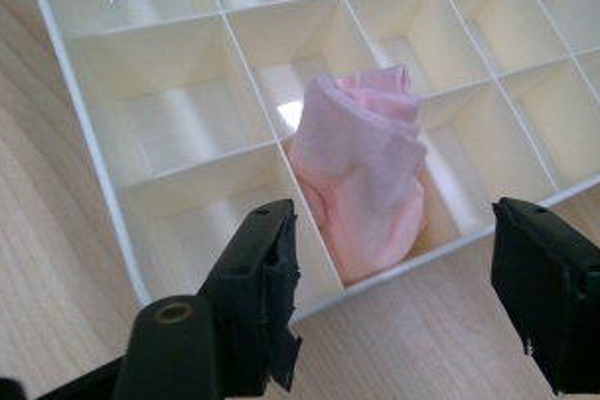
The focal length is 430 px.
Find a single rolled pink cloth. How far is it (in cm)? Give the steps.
Position in the image: (364, 176)
Opposite edges: (300, 184), (423, 168)
Apparent size = sqrt((423 - 300)^2 + (184 - 168)^2) = 124 px
True size ≈ 5.0 cm
Distance from the camera = focal length * true size / apparent size = 430 * 5.0 / 124 = 17.3 cm
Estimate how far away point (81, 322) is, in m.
0.177
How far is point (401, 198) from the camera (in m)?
0.166
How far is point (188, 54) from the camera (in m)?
0.195
